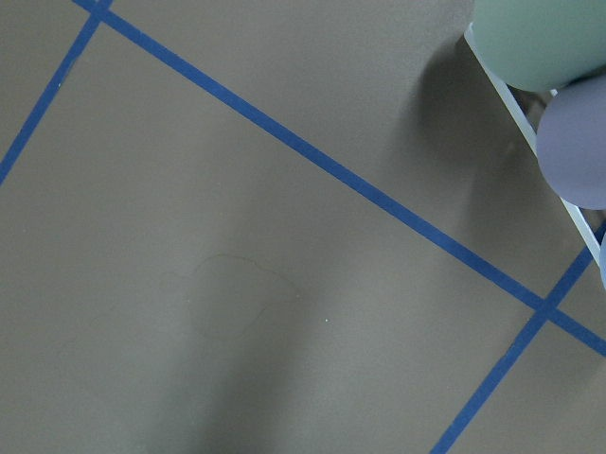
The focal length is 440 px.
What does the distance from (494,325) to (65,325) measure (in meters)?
0.328

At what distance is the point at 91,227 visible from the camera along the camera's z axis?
340 mm

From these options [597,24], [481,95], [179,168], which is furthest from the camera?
[179,168]

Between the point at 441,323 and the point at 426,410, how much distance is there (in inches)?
2.63

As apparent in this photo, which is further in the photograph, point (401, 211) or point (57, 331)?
point (57, 331)

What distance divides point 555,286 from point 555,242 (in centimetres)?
3.1

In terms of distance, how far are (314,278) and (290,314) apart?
3.3cm

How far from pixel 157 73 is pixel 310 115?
12.1cm

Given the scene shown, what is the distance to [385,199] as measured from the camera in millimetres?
319

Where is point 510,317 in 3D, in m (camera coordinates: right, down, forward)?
(0.149, 0.066, 0.314)

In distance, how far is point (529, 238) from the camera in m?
0.310

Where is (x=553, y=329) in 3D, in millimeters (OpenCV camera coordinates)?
(179, 75, 311)

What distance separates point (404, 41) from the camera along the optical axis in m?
0.312

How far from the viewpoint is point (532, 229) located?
31.0 centimetres

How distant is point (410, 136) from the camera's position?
1.033 feet

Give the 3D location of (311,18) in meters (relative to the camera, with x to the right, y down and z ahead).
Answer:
(0.006, -0.151, 0.318)

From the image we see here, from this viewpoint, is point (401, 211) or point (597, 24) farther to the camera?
point (401, 211)

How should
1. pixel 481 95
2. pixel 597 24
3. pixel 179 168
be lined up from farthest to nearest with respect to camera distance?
pixel 179 168 > pixel 481 95 > pixel 597 24

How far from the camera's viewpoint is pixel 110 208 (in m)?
0.338

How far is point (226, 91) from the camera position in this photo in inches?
12.84

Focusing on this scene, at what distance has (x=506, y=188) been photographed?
1.018 feet

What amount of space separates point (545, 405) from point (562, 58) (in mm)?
239
